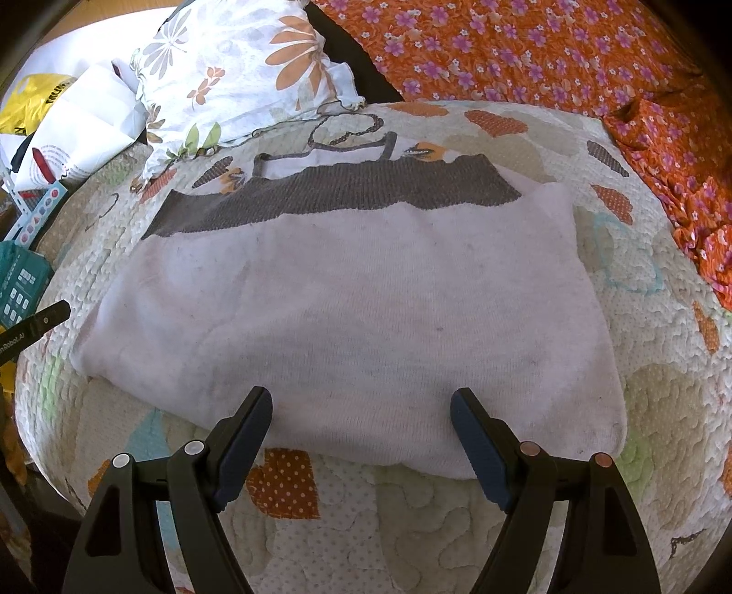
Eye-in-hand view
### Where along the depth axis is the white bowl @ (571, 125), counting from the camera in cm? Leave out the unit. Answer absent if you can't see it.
absent

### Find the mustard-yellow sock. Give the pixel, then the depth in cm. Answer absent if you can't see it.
absent

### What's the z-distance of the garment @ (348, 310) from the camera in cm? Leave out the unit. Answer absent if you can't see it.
14.0

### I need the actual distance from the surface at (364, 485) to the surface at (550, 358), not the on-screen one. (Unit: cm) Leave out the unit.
10.8

